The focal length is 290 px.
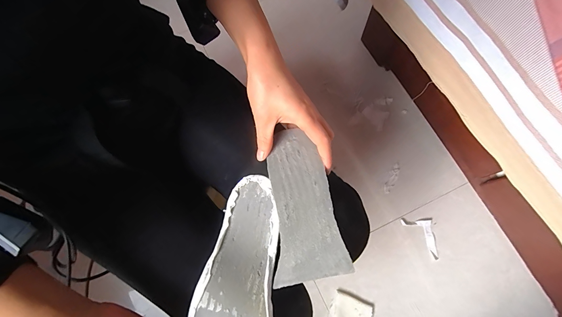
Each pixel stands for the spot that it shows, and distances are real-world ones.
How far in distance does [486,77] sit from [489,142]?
0.375ft

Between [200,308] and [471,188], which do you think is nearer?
[200,308]

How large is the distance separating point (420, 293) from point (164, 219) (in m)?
0.661

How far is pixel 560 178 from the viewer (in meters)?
0.415

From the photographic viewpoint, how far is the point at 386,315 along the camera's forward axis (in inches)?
27.53

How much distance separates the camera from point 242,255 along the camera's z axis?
0.320m

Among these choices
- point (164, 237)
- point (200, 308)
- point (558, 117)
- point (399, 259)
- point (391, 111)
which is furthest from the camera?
point (391, 111)

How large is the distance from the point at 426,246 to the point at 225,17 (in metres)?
0.713

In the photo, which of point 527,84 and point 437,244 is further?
point 437,244

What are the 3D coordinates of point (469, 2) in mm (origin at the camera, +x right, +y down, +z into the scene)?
(289, -239, 445)

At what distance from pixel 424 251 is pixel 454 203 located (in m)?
0.154

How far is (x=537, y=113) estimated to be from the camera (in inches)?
16.26

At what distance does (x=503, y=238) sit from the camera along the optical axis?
2.416 ft

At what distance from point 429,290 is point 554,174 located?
0.423 meters

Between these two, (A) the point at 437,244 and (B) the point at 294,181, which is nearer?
(B) the point at 294,181

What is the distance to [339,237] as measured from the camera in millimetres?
303

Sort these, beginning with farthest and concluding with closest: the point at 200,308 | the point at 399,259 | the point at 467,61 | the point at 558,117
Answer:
the point at 399,259
the point at 467,61
the point at 558,117
the point at 200,308

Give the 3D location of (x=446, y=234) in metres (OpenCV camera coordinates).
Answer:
(0.431, 0.197, 0.754)

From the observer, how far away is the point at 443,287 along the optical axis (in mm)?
717

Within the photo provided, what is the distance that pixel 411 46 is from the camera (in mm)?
569

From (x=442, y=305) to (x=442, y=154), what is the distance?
38.2 cm

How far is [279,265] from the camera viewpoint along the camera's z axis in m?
0.298

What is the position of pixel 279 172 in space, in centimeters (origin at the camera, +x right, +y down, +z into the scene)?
(-0.1, 1.6, 33.1)
